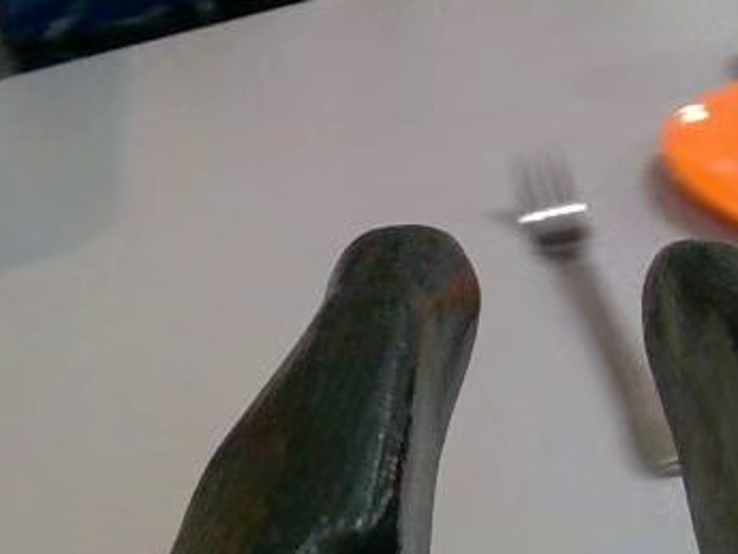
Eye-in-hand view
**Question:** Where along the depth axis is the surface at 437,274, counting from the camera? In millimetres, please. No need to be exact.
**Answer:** roughly 89mm

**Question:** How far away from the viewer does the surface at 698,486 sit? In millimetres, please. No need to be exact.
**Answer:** roughly 86mm

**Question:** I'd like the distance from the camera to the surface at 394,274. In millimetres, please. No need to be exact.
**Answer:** roughly 85mm

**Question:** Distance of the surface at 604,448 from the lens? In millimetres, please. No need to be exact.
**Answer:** roughly 270mm

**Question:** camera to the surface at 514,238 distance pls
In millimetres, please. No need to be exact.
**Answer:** roughly 384mm

